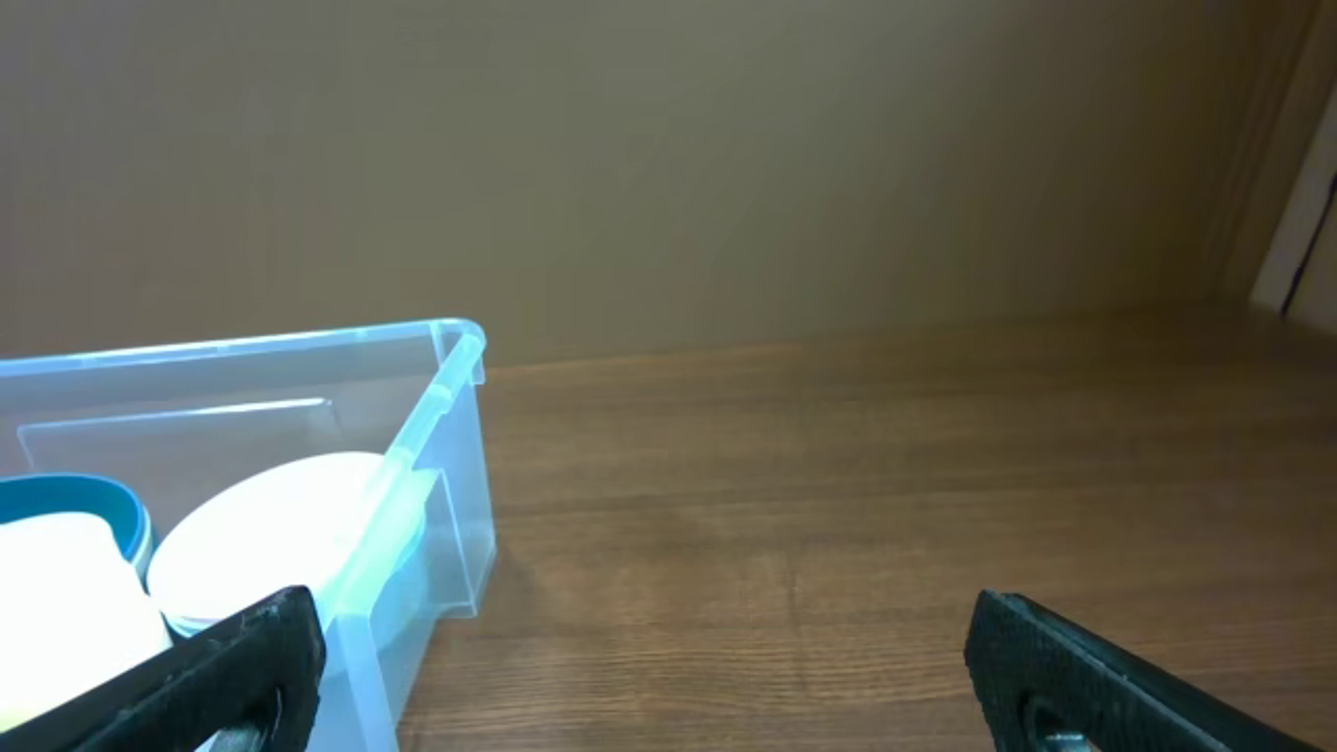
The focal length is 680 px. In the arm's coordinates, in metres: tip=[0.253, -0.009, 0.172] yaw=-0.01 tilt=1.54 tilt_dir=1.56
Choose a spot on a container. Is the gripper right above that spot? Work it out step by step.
Container: at (174, 418)
Where the gripper would land: below the picture
Offset right in the picture ≈ -0.294 m
Offset up in the picture ≈ 0.266 m
Picture right, in the arm's axes = (cos(yaw), sin(yaw)) = (cos(-0.01), sin(-0.01)) = (1.000, -0.010)
Picture up, in the arm's axes = (-sin(yaw), cos(yaw)) = (0.010, 1.000)
Move = offset right · picture right + offset up · picture up = -0.294 · (1.000, -0.010) + 0.266 · (0.010, 1.000) = (-0.291, 0.269) m
Goal = tip + move = (0.253, -0.009) + (-0.291, 0.269) = (-0.038, 0.260) m
Length of the move = √((-0.291)² + 0.269²) = 0.396 m
Lined up (within 0.02 m)? 0.396 ≥ 0.02, so no
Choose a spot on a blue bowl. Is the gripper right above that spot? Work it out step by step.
Blue bowl: at (63, 491)
Where the gripper would land: below the picture
Offset right in the picture ≈ -0.343 m
Offset up in the picture ≈ 0.233 m
Picture right, in the arm's axes = (cos(yaw), sin(yaw)) = (cos(-0.01), sin(-0.01)) = (1.000, -0.010)
Picture up, in the arm's axes = (-sin(yaw), cos(yaw)) = (0.010, 1.000)
Move = offset right · picture right + offset up · picture up = -0.343 · (1.000, -0.010) + 0.233 · (0.010, 1.000) = (-0.341, 0.236) m
Goal = tip + move = (0.253, -0.009) + (-0.341, 0.236) = (-0.088, 0.227) m
Length of the move = √((-0.341)² + 0.236²) = 0.415 m
Lined up (within 0.02 m)? 0.415 ≥ 0.02, so no
